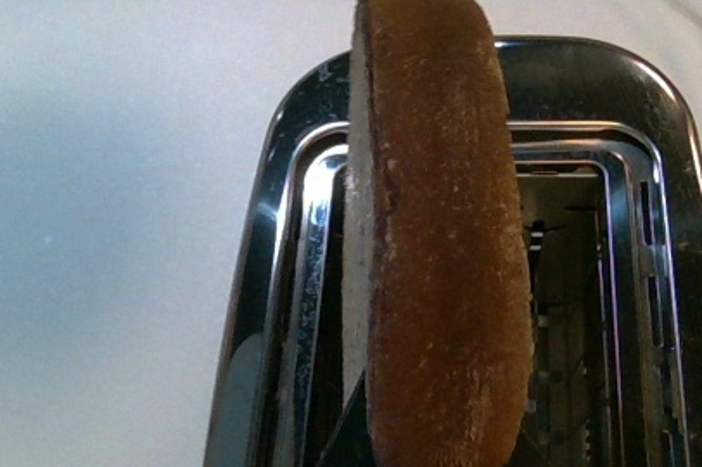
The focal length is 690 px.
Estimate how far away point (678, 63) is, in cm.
45.7
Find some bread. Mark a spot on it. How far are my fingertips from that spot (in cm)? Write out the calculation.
Where the fingertips would meet: pixel (416, 375), depth ≈ 10.0 cm
Bread: pixel (438, 298), depth ≈ 7.2 cm
Ahead = object depth − fingertip depth = 7.2 − 10.0 = -2.8 cm
Right of the fingertips ≈ 0.0 cm
Down from the fingertips ≈ -1.4 cm
Straight-line distance = √(ahead² + right² + down²) = √((-2.8)² + 0.0² + (-1.4)²) = 3.1 cm
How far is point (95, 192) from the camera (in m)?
0.492
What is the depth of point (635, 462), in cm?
18.9
